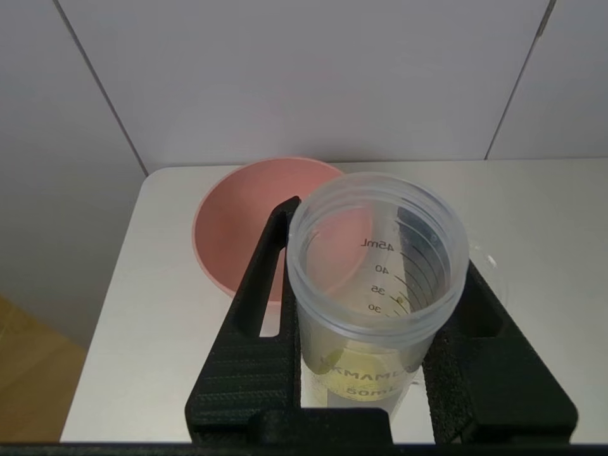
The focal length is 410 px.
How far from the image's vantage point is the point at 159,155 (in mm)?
464

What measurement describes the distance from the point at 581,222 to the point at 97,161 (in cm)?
53.1

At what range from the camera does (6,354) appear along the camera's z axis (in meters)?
1.176

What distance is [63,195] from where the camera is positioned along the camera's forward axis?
0.524 meters

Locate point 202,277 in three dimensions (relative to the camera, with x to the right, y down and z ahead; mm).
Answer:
(-99, 48, 402)

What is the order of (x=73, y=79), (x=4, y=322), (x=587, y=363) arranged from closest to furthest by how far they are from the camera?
(x=587, y=363) → (x=73, y=79) → (x=4, y=322)

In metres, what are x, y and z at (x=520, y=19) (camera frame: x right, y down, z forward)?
(0.178, -0.172, 0.327)

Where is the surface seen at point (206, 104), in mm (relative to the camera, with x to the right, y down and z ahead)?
(-96, -122, 405)

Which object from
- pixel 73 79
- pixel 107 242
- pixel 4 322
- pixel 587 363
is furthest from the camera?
pixel 4 322

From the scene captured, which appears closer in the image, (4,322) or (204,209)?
(204,209)

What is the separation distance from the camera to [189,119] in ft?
1.381

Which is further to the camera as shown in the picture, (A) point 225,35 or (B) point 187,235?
(B) point 187,235

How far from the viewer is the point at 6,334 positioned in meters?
1.212

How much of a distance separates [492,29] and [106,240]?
56.5 cm

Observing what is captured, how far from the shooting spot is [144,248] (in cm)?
42.3

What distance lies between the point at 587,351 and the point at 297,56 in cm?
35.7

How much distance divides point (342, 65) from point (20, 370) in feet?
4.111

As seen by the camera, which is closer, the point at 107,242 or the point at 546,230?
the point at 546,230

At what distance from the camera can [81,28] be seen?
0.339 m

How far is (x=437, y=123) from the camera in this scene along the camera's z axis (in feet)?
1.376

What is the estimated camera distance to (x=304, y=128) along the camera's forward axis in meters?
0.430

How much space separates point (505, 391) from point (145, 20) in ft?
1.211

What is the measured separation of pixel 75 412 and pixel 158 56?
12.13 inches
